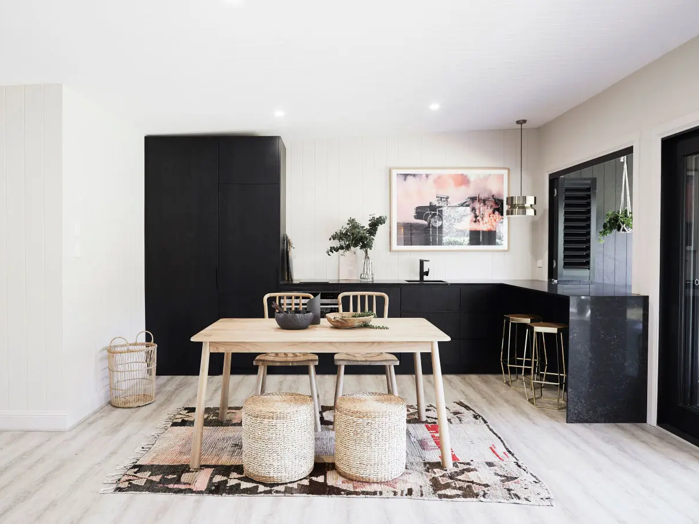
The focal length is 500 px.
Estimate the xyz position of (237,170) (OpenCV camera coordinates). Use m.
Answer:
(-1.10, -0.90, 4.95)

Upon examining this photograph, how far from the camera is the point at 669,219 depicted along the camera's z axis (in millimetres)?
3469

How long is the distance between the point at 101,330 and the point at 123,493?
6.16 feet

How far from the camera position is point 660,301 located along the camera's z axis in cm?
347

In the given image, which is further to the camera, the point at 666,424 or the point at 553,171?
the point at 553,171

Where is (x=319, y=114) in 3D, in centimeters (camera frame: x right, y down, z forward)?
(-27, -134, 454)

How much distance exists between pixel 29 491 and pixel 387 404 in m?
1.86

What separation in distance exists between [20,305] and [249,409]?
2.03 m

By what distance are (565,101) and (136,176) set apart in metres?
3.96

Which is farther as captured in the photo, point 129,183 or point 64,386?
point 129,183

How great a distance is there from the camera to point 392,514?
7.51 feet

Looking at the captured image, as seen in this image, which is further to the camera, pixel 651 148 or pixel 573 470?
pixel 651 148

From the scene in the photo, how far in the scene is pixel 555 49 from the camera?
3111 mm

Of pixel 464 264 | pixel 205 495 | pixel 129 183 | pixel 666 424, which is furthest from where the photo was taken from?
pixel 464 264

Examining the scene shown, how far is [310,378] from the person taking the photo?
3364 millimetres

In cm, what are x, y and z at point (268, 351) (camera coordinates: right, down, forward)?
(-43, 48, 268)

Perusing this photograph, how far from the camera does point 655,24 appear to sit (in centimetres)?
281

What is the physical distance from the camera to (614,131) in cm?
401

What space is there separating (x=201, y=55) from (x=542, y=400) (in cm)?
365

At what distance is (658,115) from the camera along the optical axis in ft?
11.4

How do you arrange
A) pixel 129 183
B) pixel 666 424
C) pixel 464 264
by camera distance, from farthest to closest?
pixel 464 264 > pixel 129 183 > pixel 666 424

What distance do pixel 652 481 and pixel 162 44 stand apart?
362 cm

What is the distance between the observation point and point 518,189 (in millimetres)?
5505
